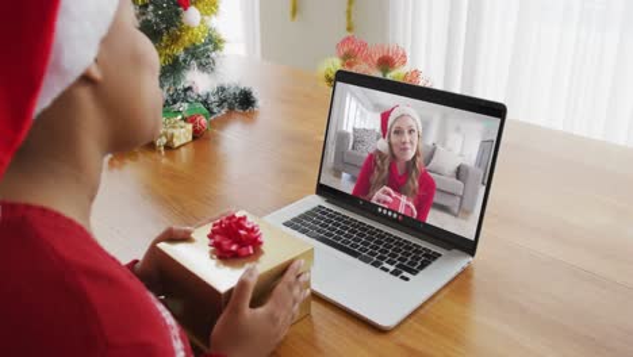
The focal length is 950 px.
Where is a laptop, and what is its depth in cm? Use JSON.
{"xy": [384, 230], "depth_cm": 172.3}
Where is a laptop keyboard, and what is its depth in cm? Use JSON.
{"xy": [364, 242], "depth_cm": 168.6}
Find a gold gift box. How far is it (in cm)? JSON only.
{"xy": [219, 276], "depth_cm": 143.7}
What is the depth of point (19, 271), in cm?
121.4
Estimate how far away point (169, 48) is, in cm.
215.0
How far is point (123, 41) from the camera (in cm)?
126.7
